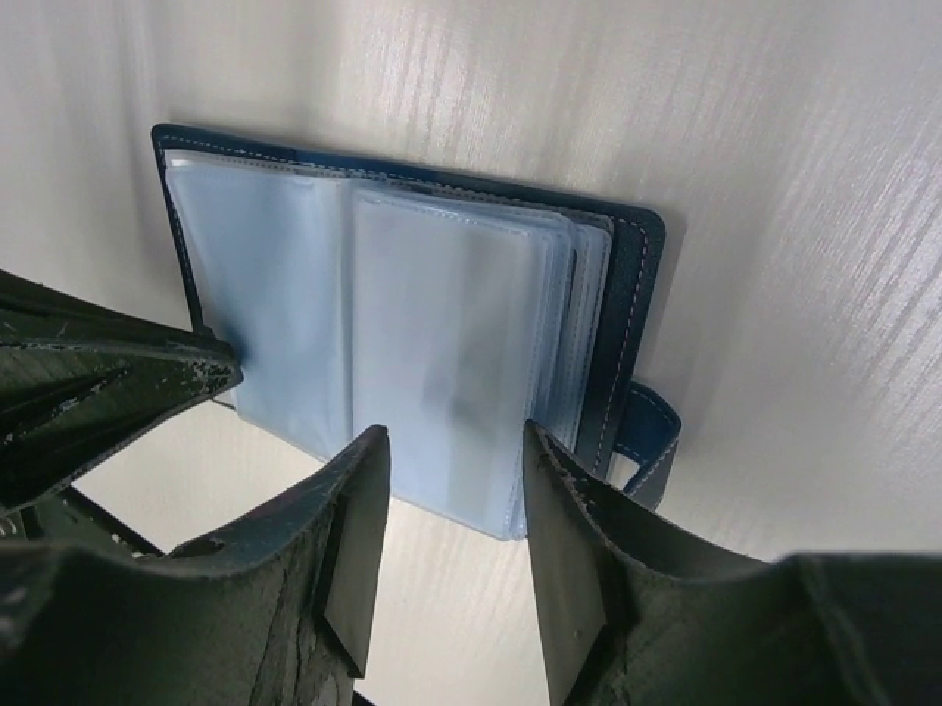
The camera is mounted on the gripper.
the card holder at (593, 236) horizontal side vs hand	Right
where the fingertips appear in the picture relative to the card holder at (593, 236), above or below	Below
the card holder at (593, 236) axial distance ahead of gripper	0.9 in
